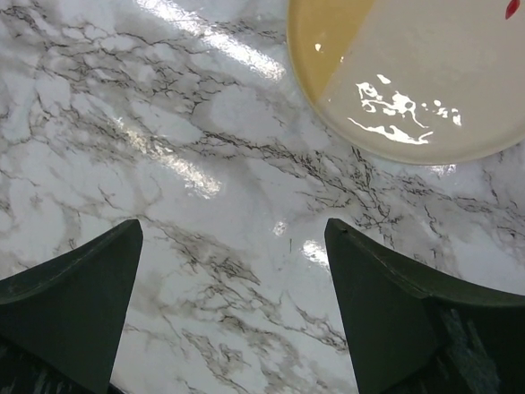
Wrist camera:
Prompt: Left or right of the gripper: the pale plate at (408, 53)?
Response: right

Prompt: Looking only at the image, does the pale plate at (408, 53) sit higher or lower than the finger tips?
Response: higher

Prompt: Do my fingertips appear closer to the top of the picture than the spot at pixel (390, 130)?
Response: no

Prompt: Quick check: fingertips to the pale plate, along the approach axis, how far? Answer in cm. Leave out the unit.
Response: 15.8

